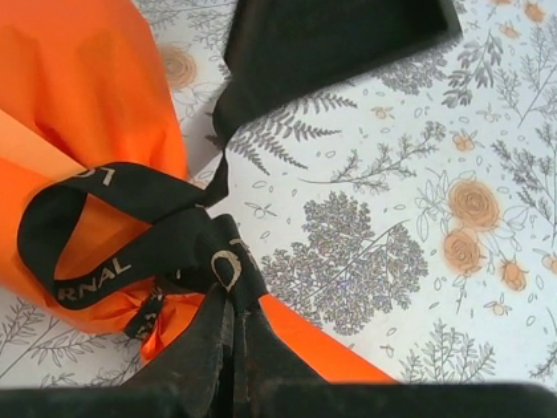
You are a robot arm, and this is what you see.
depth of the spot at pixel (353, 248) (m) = 0.339
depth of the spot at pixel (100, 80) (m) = 0.262
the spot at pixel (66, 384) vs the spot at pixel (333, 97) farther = spot at pixel (333, 97)
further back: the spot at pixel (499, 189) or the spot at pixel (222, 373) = spot at pixel (499, 189)
